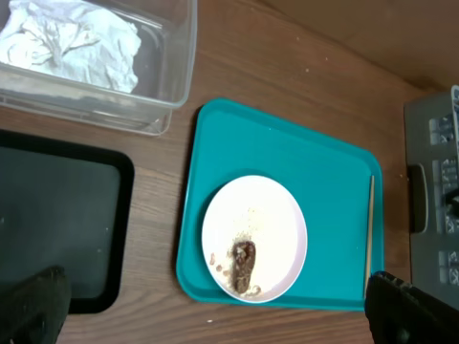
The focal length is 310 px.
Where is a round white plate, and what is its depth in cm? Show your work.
Pixel: (254, 214)
Endpoints: (254, 176), (254, 302)
Span in the image = 302 - 176 = 126 px
True span ~ 18.5 cm
Distance from the camera = focal length * true span / span in the image = 310 * 18.5 / 126 = 45.5 cm
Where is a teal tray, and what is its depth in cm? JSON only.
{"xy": [249, 142], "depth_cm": 51.2}
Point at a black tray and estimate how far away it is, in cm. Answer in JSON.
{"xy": [21, 196], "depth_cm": 35.6}
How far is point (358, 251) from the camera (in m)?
0.58
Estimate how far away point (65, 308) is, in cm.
9.5
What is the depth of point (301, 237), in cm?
50.1
